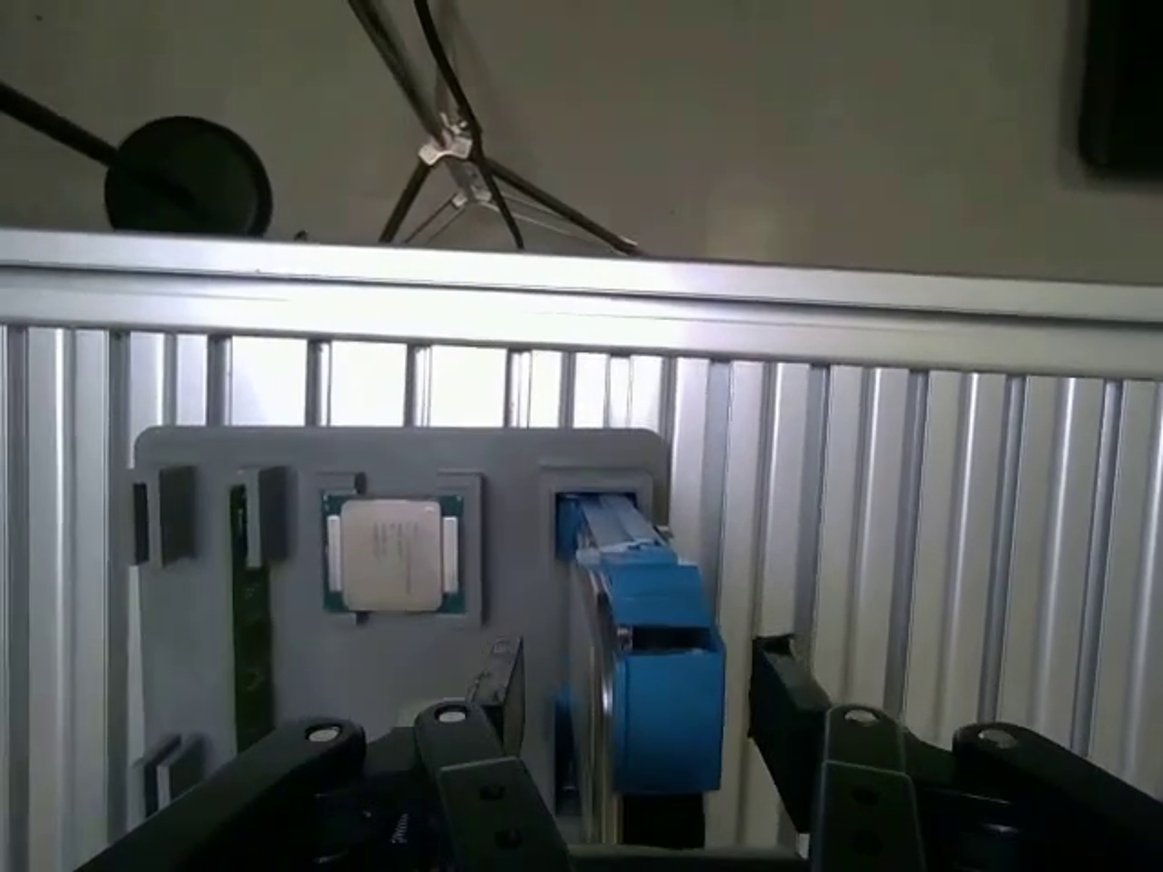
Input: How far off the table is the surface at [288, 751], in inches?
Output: 7.5 inches
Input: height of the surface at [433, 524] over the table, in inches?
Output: 0.6 inches
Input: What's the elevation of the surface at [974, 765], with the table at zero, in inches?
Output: 7.4 inches
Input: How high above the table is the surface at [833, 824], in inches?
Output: 8.3 inches
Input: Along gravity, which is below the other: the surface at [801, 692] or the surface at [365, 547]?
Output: The surface at [365, 547]
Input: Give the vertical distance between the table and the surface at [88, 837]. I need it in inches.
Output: 0.0 inches
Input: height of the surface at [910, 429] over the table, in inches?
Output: 0.0 inches
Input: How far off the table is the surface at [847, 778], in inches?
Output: 8.0 inches
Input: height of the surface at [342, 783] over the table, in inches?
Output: 7.4 inches
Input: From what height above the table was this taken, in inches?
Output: 11.5 inches
